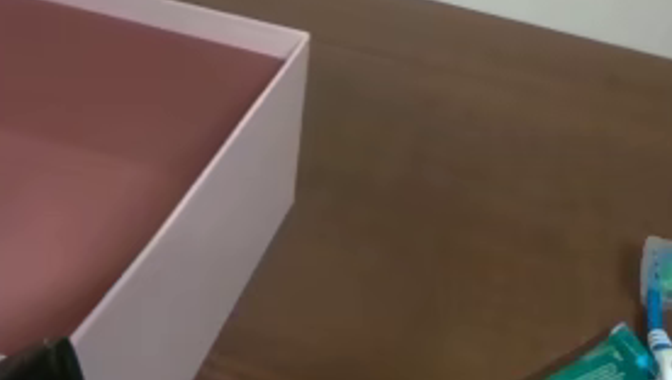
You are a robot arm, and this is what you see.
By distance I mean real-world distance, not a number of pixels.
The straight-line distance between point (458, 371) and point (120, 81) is 202mm.
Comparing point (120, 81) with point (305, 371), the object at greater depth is point (120, 81).
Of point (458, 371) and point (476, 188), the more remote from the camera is point (476, 188).
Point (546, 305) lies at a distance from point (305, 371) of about 115mm.
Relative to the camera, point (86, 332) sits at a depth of 203mm.
